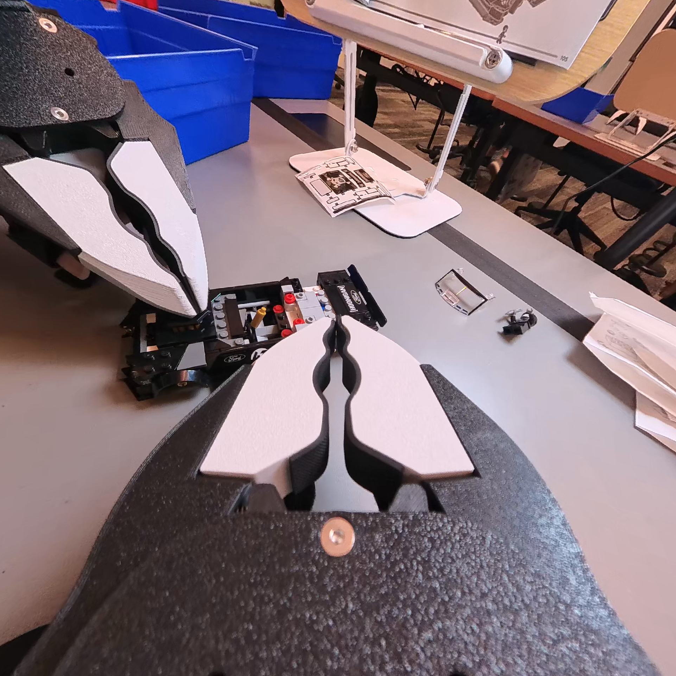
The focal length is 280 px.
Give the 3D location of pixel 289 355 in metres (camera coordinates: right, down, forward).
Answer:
(-0.017, 0.006, 0.101)

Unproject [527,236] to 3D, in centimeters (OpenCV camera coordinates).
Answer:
(27.4, -14.8, 41.2)

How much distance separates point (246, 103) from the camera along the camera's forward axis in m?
0.380

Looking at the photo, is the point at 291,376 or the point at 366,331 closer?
the point at 291,376

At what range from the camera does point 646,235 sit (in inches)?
14.58

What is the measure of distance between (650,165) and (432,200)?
1202mm

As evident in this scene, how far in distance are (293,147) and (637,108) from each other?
1.517 meters

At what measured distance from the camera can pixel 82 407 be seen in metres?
0.159

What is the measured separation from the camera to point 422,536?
0.162ft

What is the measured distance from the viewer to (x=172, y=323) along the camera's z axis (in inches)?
6.74

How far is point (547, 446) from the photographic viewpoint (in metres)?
0.202

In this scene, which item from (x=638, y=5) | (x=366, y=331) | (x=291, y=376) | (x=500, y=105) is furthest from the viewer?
(x=500, y=105)

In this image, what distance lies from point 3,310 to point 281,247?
0.203 m

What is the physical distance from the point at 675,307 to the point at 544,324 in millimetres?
1722

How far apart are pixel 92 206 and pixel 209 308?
2.92 inches

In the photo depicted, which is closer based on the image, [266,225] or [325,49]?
[266,225]

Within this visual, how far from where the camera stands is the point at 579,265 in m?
0.385

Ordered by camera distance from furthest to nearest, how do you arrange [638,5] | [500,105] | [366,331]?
1. [500,105]
2. [638,5]
3. [366,331]

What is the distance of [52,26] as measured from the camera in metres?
0.130

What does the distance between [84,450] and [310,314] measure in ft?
0.474

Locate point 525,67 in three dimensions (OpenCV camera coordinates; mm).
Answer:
(157, -228, 238)

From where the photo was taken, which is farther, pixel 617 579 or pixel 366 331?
pixel 617 579

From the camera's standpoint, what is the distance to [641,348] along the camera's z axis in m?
0.259
